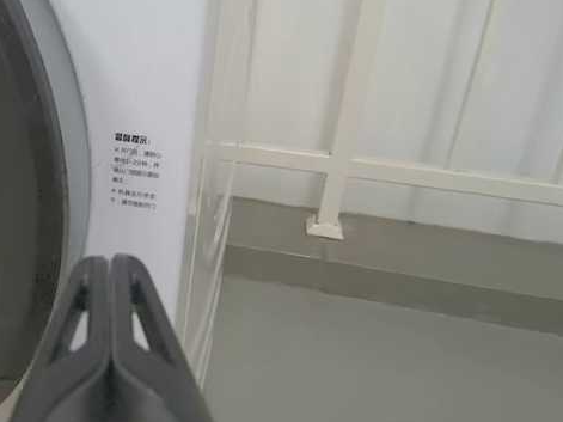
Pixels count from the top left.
Need the farther of point (4,368) and point (316,158) from the camera.
=> Point (316,158).
Roughly how far is point (236,419) from point (378,224) in the actual scene?
=> 75 centimetres.
Depth to point (286,53), please.
=> 139 centimetres.
How far away from the viewer does point (503,139) sit?
=> 145 centimetres.
please estimate depth for point (560,67)
=> 140 centimetres.
Tell me the distance between point (503,139) and point (286,53).
=> 49 centimetres.
What's the depth to point (236,419)?
=> 87 centimetres.
